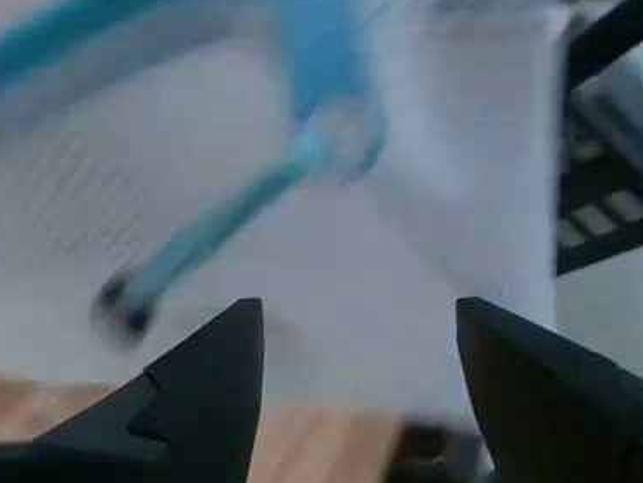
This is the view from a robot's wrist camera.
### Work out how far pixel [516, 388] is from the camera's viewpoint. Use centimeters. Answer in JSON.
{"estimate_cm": 8.2}

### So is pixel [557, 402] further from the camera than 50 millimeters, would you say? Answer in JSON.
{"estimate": true}

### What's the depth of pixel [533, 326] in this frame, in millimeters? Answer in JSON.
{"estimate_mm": 89}

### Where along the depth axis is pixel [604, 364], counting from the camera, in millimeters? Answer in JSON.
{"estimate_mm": 75}

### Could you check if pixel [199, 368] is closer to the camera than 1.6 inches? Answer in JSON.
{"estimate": false}

